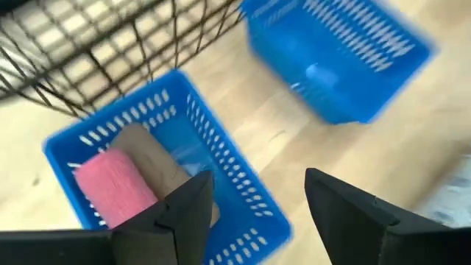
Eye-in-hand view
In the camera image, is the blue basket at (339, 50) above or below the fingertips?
above
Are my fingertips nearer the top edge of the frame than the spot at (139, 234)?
yes
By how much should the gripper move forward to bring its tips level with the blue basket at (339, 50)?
~18.8 centimetres
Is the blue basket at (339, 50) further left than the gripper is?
no
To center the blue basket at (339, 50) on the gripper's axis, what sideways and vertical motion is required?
10.4 centimetres to the right, 5.4 centimetres up
